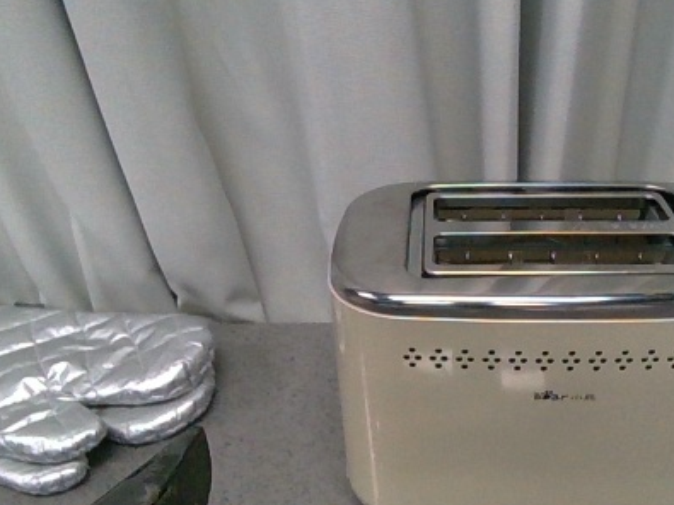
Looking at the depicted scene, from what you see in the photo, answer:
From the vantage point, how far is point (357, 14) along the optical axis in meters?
0.50

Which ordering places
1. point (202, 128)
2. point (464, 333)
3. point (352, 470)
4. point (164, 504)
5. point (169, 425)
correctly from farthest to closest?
point (202, 128) → point (169, 425) → point (352, 470) → point (464, 333) → point (164, 504)

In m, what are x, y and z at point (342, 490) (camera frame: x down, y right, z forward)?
(0.161, 0.004, 0.453)

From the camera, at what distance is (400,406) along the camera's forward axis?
0.36 metres

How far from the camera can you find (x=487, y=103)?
531mm

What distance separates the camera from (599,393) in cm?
33.4

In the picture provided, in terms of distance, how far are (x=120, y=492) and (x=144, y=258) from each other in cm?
55.4

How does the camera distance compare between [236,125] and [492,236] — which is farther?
[236,125]

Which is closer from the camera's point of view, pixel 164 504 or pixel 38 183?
pixel 164 504

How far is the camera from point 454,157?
1.887 ft

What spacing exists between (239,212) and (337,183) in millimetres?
108

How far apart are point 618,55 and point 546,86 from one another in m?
0.08

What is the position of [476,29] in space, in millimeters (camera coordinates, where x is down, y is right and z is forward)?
(-168, 106, 513)

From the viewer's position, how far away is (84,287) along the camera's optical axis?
26.04 inches

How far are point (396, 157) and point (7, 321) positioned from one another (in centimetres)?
35.7

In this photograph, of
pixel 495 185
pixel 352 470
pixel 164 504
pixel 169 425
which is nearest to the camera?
pixel 164 504

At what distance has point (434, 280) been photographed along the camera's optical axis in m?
0.34

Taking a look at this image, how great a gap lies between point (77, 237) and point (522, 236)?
40.8 cm

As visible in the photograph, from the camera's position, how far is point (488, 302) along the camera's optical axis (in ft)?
1.04

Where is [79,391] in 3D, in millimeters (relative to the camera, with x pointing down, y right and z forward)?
(103, -187, 517)

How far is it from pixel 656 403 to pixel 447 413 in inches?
4.32

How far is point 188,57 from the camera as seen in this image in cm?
56.3

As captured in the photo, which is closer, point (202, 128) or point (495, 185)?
point (495, 185)
